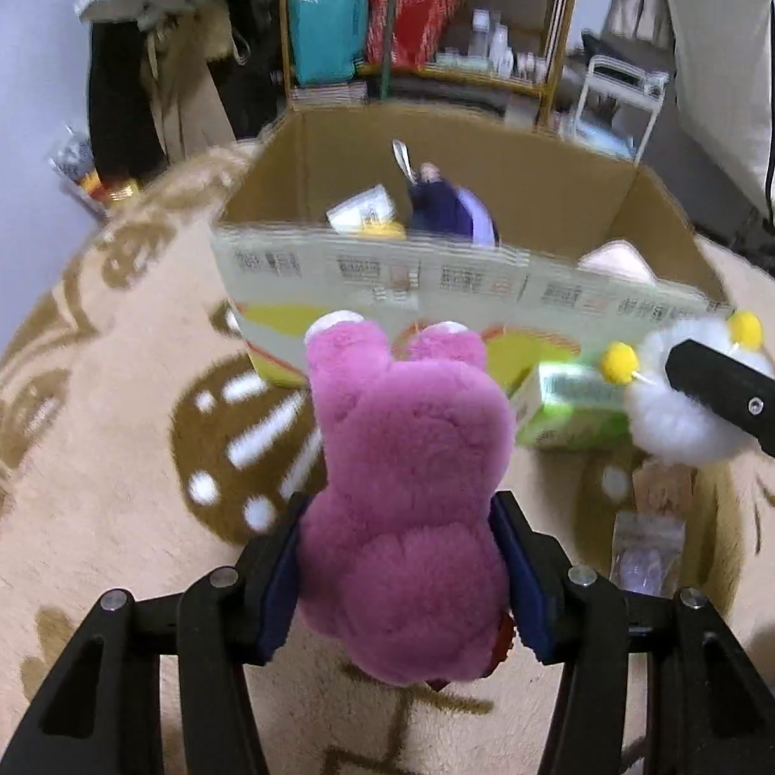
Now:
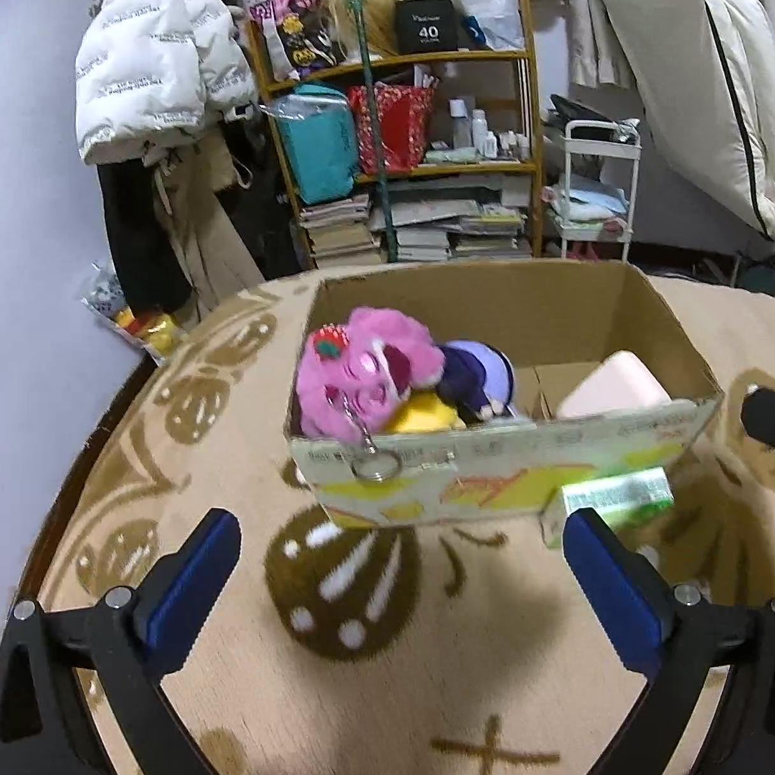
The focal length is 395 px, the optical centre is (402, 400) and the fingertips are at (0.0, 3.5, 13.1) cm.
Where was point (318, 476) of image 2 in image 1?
[245, 292]
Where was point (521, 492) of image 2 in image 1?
[490, 360]
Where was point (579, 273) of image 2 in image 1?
[587, 159]
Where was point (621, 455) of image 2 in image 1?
[614, 341]
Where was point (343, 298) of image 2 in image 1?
[318, 127]
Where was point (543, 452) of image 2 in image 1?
[526, 306]
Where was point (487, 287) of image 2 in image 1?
[484, 150]
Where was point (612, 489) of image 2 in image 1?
[595, 381]
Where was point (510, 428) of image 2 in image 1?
[494, 256]
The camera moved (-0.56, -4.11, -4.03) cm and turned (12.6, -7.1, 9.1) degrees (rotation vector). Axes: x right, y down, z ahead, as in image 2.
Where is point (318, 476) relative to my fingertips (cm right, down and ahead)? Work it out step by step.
Same point in image 1: (245, 292)
Lens distortion: too large to triangulate
Estimated depth: about 20.6 cm
Right of the camera: about -4.5 cm
Down from the camera: about 4.1 cm
Offset = (right, down, depth) - fingertips = (-4.5, 4.1, 20.6) - (0.0, 3.5, 13.1) = (-4.5, 0.6, 7.5) cm
Between the fingers? no
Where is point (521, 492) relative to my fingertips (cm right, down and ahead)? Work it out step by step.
Same point in image 1: (490, 360)
Lens distortion: too large to triangulate
Estimated depth: about 22.8 cm
Right of the camera: about 7.3 cm
Down from the camera: about 5.6 cm
Offset = (right, down, depth) - fingertips = (7.3, 5.6, 22.8) - (0.0, 3.5, 13.1) = (7.3, 2.1, 9.7) cm
Between the fingers? no
